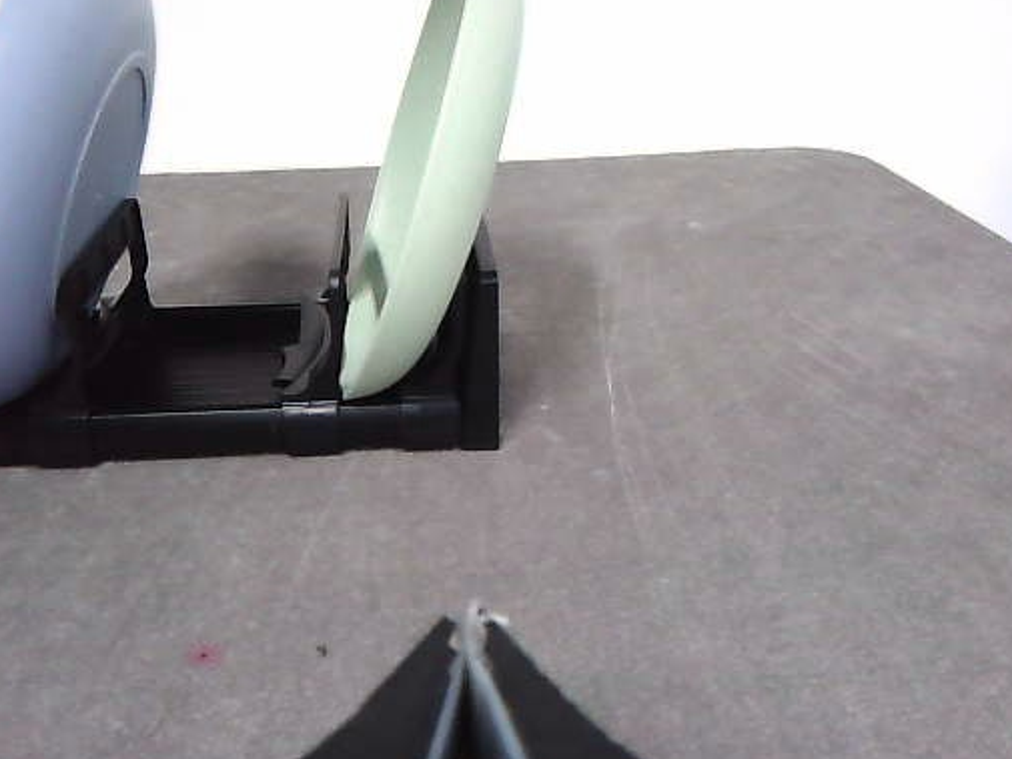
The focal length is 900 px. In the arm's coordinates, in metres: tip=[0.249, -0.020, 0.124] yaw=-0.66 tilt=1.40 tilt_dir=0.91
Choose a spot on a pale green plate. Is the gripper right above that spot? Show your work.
Pale green plate: at (433, 193)
Going straight down, the gripper lands: below the image
Gap right in the image: about -0.013 m
Gap up in the image: about 0.193 m
Image right, in the arm's axes = (cos(yaw), sin(yaw)) = (cos(-0.66), sin(-0.66)) = (0.790, -0.613)
Image up, in the arm's axes = (-sin(yaw), cos(yaw)) = (0.613, 0.790)
Move = gap right * image right + gap up * image up = -0.013 * (0.790, -0.613) + 0.193 * (0.613, 0.790) = (0.108, 0.160) m
New position = tip + move = (0.249, -0.020) + (0.108, 0.160) = (0.357, 0.140) m
Distance to move = sqrt(0.108^2 + 0.160^2) = 0.193 m
Lined up (within 0.02 m)? 0.193 >= 0.02, so no
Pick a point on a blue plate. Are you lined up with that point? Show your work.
Blue plate: at (29, 185)
Going straight down, the gripper lands: below the image
Gap right in the image: about -0.145 m
Gap up in the image: about 0.199 m
Image right, in the arm's axes = (cos(yaw), sin(yaw)) = (cos(-0.66), sin(-0.66)) = (0.790, -0.613)
Image up, in the arm's axes = (-sin(yaw), cos(yaw)) = (0.613, 0.790)
Move = gap right * image right + gap up * image up = -0.145 * (0.790, -0.613) + 0.199 * (0.613, 0.790) = (0.007, 0.246) m
New position = tip + move = (0.249, -0.020) + (0.007, 0.246) = (0.256, 0.226) m
Distance to move = sqrt(0.007^2 + 0.246^2) = 0.246 m
Lined up (within 0.02 m)? 0.246 >= 0.02, so no
